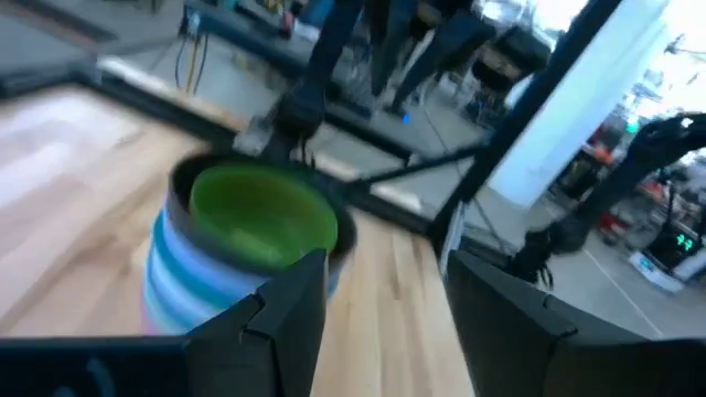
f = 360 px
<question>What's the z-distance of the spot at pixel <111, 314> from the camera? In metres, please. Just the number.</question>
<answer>0.33</answer>
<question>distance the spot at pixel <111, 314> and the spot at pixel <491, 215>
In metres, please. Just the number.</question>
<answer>3.46</answer>
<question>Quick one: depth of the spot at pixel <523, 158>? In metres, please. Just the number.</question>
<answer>3.92</answer>
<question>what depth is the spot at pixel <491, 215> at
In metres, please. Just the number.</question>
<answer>3.43</answer>
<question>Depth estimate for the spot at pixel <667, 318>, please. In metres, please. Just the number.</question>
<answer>3.44</answer>
